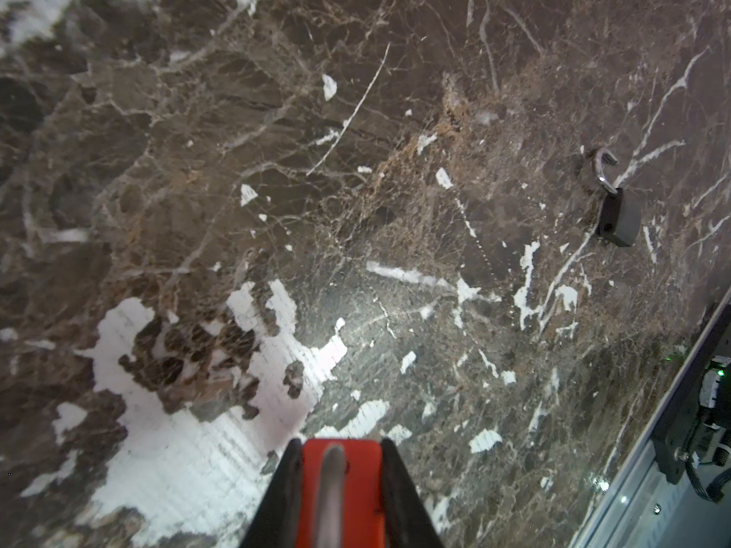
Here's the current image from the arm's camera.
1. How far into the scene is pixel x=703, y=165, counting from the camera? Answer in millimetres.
325 millimetres
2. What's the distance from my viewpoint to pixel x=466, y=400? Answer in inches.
7.3 inches
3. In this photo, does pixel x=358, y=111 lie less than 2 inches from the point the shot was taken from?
no
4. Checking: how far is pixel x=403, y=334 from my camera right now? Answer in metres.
0.157 metres
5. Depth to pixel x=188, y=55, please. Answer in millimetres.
100 millimetres
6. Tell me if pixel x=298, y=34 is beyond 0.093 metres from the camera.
yes
